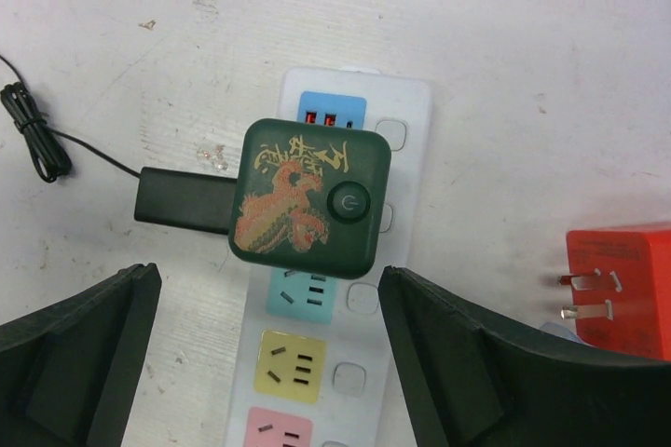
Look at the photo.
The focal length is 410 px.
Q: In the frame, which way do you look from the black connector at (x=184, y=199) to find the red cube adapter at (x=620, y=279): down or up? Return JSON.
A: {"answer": "down"}
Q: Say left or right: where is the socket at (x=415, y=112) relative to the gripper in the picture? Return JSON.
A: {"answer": "right"}
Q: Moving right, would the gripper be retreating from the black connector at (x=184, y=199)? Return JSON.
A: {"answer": true}
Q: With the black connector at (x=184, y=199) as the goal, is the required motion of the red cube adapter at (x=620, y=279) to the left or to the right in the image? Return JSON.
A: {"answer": "left"}
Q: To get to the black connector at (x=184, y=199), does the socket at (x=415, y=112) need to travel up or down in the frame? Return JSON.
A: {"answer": "down"}
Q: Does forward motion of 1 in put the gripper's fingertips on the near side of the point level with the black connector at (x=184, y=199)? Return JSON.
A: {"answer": true}
